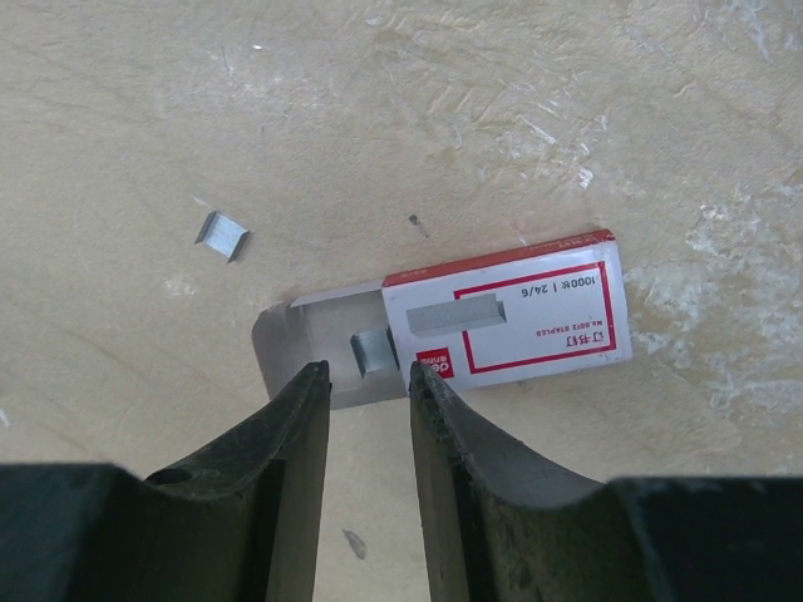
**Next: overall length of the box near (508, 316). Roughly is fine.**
3 inches

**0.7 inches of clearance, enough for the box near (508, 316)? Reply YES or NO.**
NO

